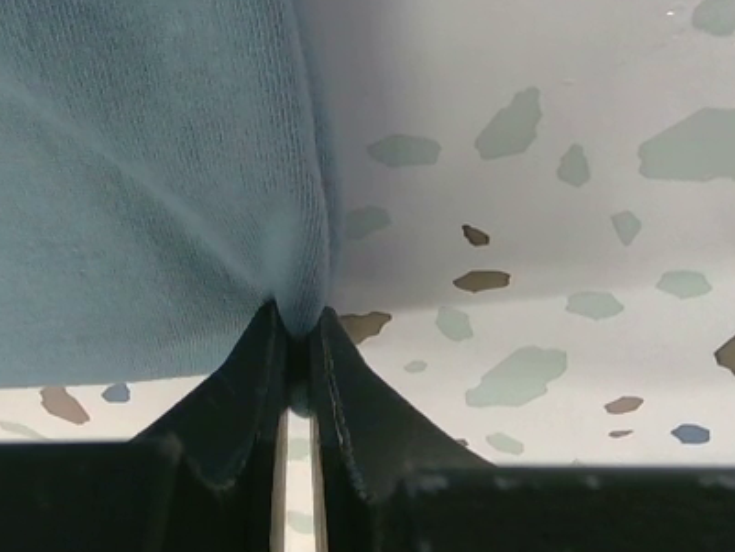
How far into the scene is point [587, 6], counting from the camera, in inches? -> approximately 3.9 inches
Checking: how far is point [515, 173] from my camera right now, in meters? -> approximately 0.122 meters
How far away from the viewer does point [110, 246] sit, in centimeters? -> approximately 13.6 centimeters
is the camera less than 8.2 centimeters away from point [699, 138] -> no
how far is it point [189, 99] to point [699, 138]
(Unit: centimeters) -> approximately 8.0 centimeters
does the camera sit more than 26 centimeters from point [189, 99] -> no
